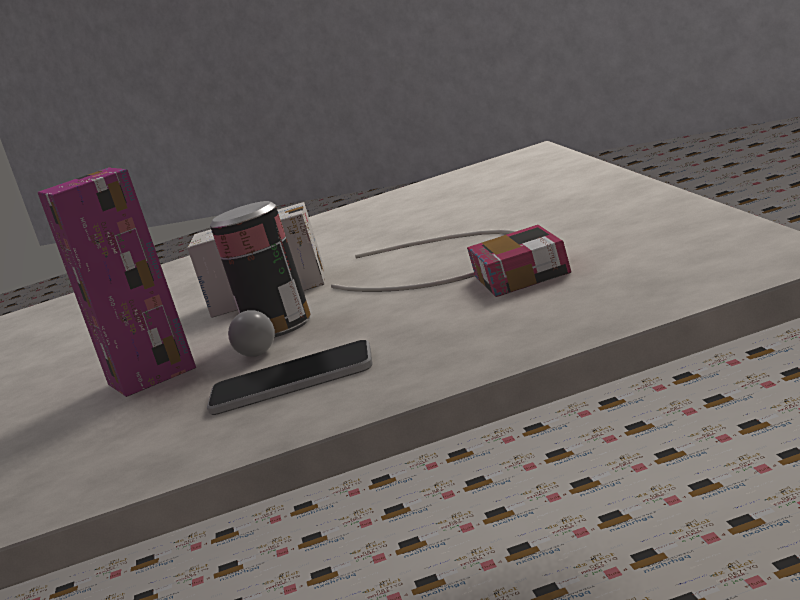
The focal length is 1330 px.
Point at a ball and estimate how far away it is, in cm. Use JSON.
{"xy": [251, 333], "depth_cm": 121.5}
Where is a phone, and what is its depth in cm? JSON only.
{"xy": [290, 377], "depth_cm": 111.4}
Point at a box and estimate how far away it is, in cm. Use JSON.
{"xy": [117, 280], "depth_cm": 121.6}
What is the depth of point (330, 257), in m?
1.553
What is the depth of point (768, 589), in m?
1.776
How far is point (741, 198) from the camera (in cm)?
371.4
